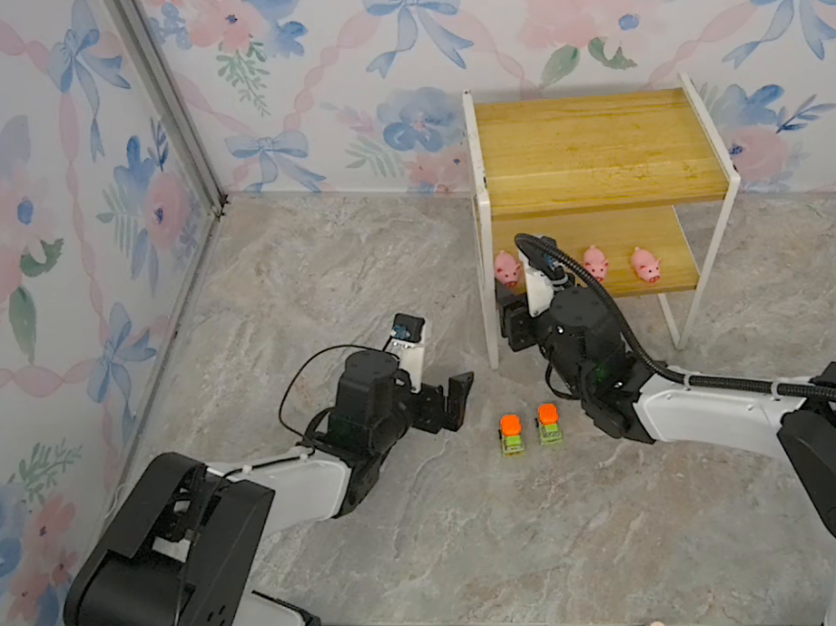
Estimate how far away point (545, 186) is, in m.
0.780
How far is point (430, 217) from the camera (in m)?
1.200
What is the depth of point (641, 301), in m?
1.087
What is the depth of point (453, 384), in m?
0.836
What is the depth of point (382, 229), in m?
1.179
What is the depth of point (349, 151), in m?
1.190
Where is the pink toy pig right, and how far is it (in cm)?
(645, 265), 89.4 cm
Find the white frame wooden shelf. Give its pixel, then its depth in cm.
(643, 182), 78.2 cm
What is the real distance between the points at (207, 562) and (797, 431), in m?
0.425
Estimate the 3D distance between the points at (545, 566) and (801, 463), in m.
0.431
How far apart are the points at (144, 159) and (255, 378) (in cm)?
38.3
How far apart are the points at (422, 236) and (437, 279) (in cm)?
10.0
